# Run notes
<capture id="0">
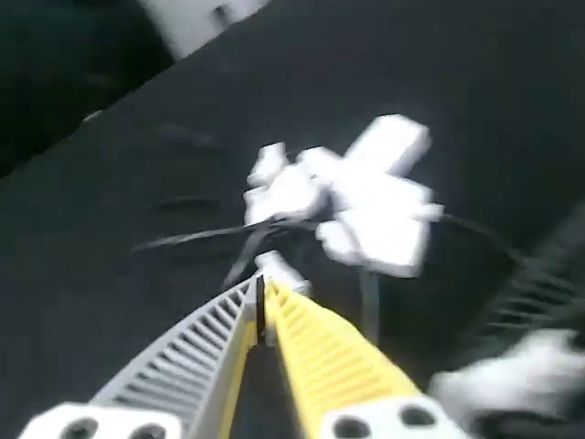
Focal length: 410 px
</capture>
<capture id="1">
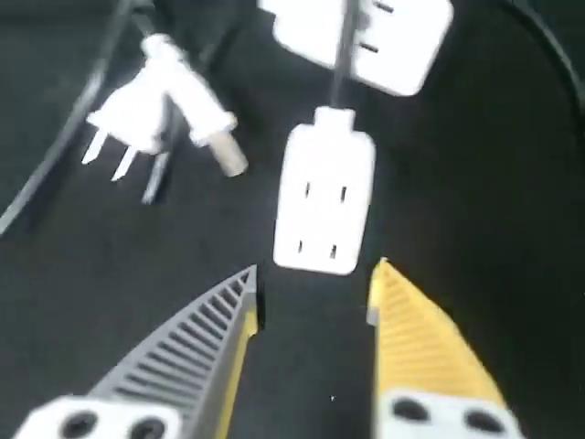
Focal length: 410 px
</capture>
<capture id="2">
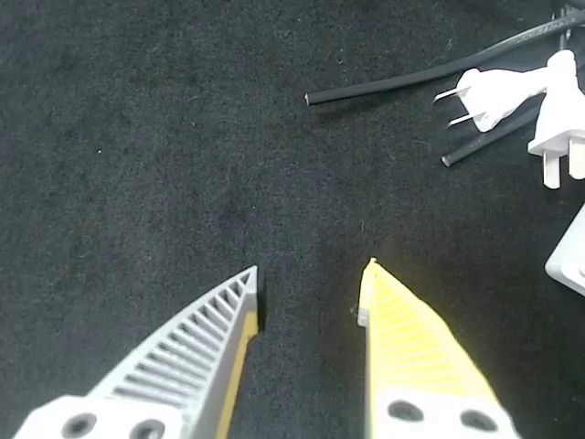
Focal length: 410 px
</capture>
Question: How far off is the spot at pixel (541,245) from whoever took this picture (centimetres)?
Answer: 16 cm

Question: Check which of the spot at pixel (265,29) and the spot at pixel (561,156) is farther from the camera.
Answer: the spot at pixel (265,29)

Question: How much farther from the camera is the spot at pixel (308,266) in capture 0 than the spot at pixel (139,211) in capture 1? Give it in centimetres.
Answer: 9 cm

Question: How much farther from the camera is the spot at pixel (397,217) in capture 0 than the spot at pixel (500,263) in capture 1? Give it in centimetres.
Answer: 8 cm

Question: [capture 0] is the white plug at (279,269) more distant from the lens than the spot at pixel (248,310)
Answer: yes

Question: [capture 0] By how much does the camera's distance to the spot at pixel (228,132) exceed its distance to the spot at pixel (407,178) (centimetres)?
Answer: 8 cm

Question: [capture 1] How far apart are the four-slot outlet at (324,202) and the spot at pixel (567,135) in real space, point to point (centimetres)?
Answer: 9 cm

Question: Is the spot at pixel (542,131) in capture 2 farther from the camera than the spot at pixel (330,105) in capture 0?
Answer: no

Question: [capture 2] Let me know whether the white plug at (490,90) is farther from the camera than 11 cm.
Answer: yes

